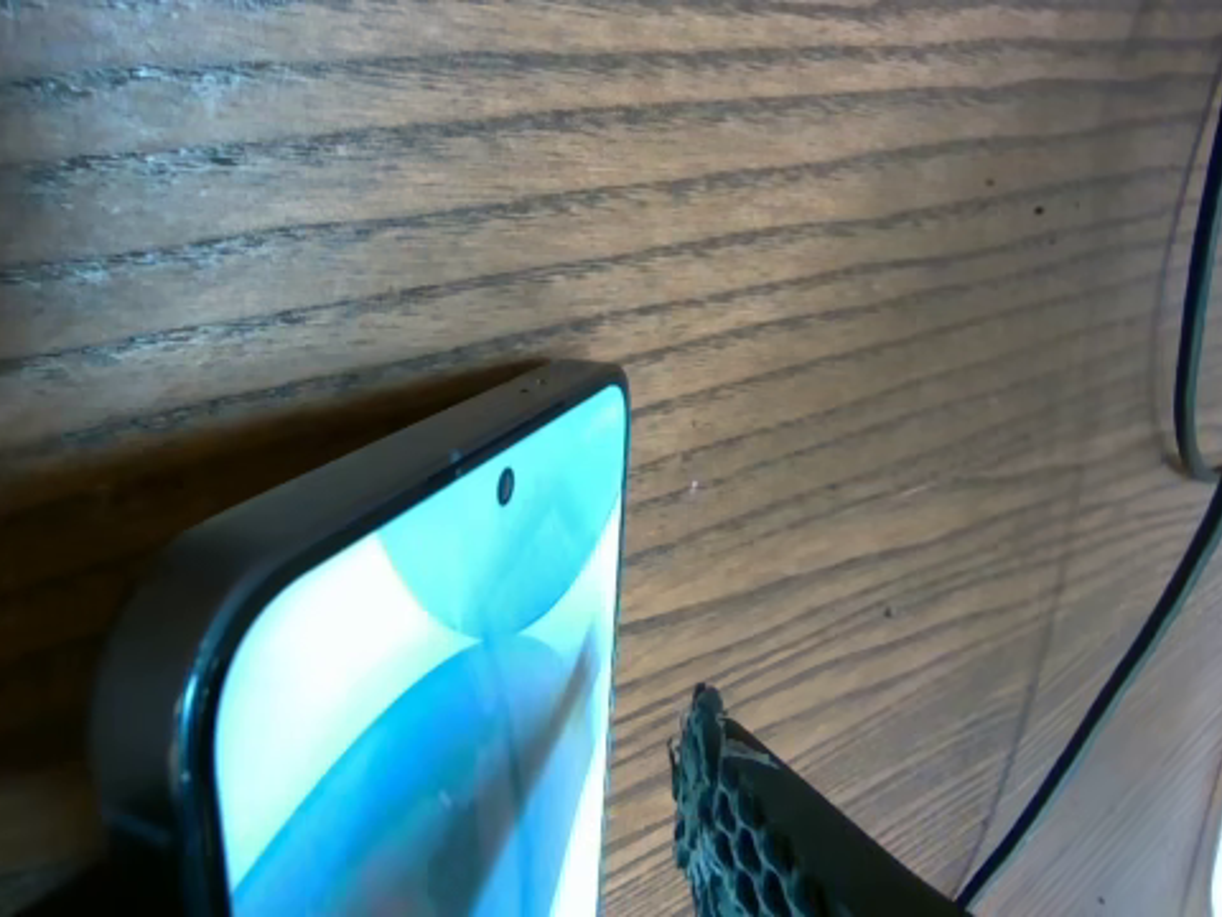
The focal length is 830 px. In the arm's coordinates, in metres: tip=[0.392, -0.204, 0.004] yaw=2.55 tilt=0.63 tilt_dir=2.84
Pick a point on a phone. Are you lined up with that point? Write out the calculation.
Phone: at (352, 701)
Where the gripper would land if it went straight down: (503, 753)
Gap right in the image ≈ -0.024 m
Gap up in the image ≈ 0.023 m
Image right, in the arm's axes = (cos(yaw), sin(yaw)) = (cos(2.55), sin(2.55)) = (-0.830, 0.558)
Image up, in the arm's axes = (-sin(yaw), cos(yaw)) = (-0.558, -0.830)
Move = gap right × image right + gap up × image up = -0.024 × (-0.830, 0.558) + 0.023 × (-0.558, -0.830) = (0.007, -0.032) m
Target = tip + move = (0.392, -0.204) + (0.007, -0.032) = (0.399, -0.236) m
Length of the move = √(0.007² + (-0.032)²) = 0.033 m
Lined up (within 0.02 m)? 0.033 ≥ 0.02, so no
